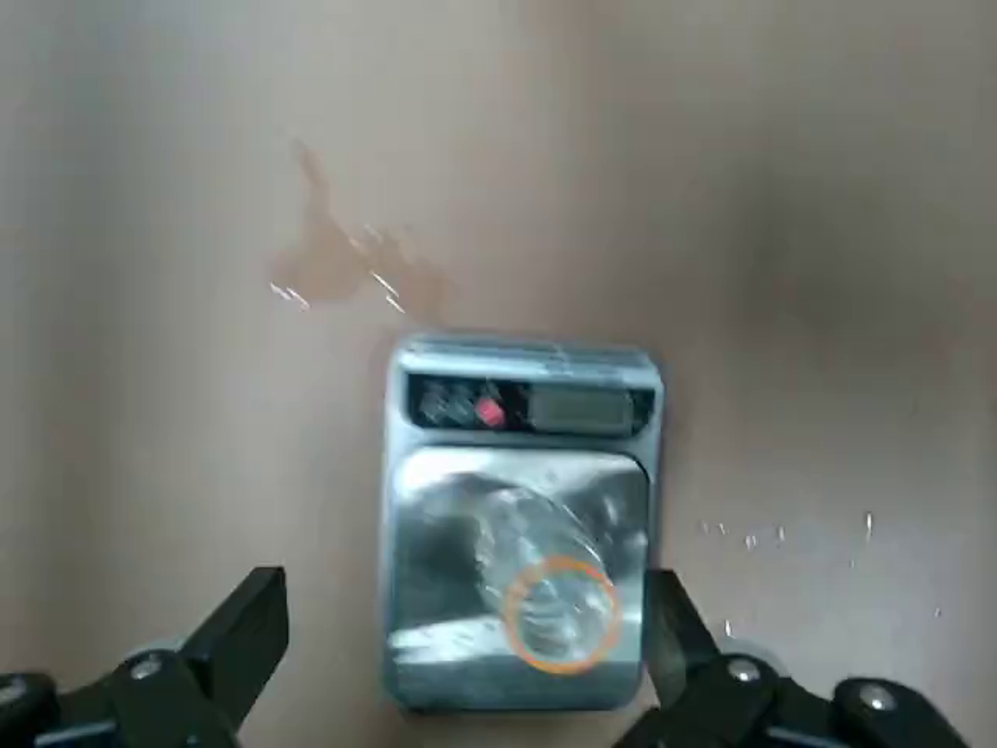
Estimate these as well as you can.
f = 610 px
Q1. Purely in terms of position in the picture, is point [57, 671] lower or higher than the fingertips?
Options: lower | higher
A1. lower

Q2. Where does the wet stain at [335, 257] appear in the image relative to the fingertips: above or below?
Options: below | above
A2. above

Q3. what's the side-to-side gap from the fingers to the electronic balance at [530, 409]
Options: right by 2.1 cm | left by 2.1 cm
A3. right by 2.1 cm

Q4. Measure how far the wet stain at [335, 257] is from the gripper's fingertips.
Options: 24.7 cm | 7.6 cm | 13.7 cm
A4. 24.7 cm

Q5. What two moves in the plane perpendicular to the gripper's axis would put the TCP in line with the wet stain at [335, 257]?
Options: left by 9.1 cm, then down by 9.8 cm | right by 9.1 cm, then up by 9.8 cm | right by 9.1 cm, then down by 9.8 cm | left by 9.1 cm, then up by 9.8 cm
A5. left by 9.1 cm, then up by 9.8 cm

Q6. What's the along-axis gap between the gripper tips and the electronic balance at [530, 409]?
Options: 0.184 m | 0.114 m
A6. 0.184 m

